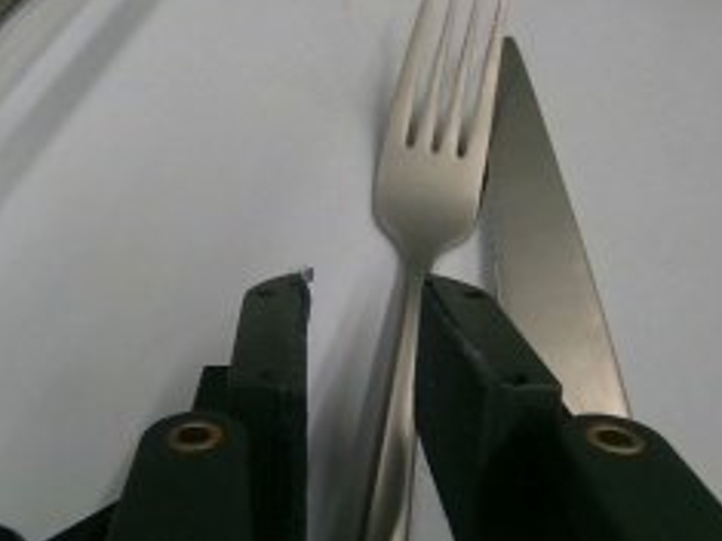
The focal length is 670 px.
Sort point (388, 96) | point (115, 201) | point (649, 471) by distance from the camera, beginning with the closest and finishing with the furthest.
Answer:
point (649, 471) → point (115, 201) → point (388, 96)

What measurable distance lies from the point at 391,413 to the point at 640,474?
0.062 meters

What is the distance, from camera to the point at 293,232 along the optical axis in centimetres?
14.4

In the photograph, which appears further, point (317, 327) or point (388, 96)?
point (388, 96)

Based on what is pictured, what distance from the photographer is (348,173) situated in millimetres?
153

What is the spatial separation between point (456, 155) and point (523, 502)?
95mm

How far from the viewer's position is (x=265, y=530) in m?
0.076

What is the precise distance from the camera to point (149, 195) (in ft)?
0.474

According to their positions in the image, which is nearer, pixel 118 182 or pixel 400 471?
pixel 400 471

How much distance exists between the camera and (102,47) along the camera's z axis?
6.50 inches

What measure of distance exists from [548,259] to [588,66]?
0.214 ft

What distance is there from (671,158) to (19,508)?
0.159m

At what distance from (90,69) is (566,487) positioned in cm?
14.6

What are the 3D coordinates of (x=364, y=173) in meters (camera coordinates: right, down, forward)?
(0.000, -0.022, 0.154)

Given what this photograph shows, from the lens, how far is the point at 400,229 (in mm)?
145

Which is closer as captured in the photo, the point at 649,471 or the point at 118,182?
the point at 649,471

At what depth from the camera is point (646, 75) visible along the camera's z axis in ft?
0.590

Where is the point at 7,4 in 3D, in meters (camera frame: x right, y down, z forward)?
(-0.089, -0.067, 0.162)

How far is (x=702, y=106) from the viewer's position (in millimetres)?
176

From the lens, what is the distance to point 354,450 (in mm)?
120

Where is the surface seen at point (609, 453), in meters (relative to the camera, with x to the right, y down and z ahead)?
(0.025, 0.019, 0.069)

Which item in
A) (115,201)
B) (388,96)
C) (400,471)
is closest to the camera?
(400,471)

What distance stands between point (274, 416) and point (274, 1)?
5.47 inches
